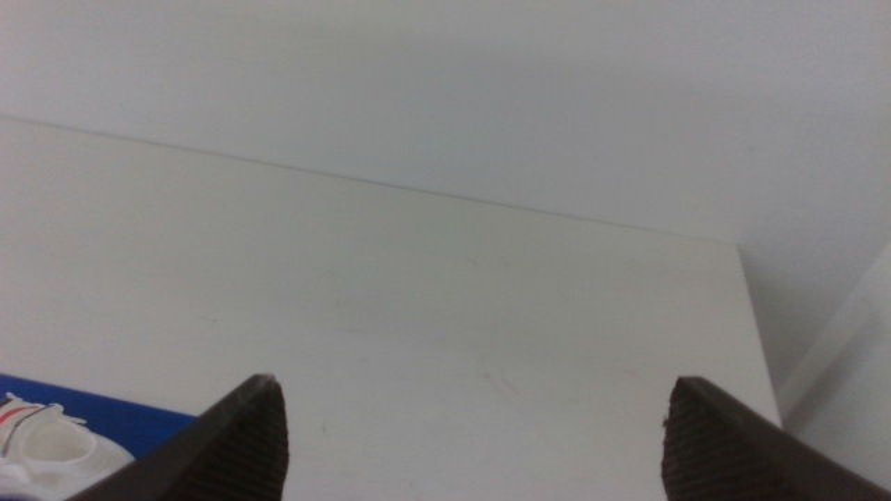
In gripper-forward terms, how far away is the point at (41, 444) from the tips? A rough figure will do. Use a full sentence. Projected onto the approach axis, the distance from the fingertips to the point at (41, 444) comes to 231 mm.
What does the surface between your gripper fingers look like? It is a plain, pale flat surface with a few small scuffs and marks.
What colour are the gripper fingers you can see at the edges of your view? Black or very dark grey
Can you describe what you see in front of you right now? I see a mostly empty, pale flat surface with a few small marks and scuffs, with a plain light wall or panel behind it. Two dark gripper fingers reach in from the bottom left and bottom right. In the lower left corner there is a whitish object with some red on it, next to a blue area.
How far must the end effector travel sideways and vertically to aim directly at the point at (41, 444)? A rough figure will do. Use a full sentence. In its own frame, the gripper should go toward the point at (41, 444) by 264 mm to the left and 182 mm down.
